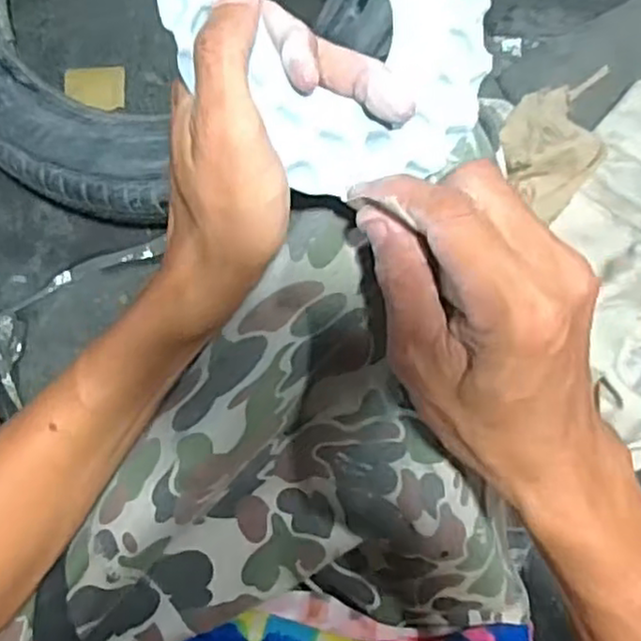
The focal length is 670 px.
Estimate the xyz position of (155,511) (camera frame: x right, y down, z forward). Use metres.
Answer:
(-0.083, 0.094, 0.316)

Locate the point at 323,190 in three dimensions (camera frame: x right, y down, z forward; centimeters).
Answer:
(-0.4, -5.4, 29.9)

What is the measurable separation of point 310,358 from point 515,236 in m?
0.107

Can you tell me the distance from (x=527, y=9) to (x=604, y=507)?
0.642 m

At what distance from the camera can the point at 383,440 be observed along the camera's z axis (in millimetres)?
368

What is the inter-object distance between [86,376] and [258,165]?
4.43 inches

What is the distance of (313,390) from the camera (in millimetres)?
354

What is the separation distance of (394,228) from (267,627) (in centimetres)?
22.7

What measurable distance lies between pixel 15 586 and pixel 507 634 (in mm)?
292

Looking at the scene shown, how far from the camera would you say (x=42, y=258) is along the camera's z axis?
2.421 feet

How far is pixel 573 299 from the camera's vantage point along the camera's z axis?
0.276 meters

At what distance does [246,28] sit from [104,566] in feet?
0.820

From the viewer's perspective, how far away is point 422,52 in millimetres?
338

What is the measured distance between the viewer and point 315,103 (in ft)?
0.983

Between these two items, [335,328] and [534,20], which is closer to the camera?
[335,328]

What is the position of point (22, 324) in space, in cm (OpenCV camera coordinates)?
(-35.2, 0.4, 72.9)

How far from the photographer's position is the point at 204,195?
259mm

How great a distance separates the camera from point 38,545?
299mm

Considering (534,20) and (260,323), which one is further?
(534,20)

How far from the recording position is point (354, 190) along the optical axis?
11.79 inches
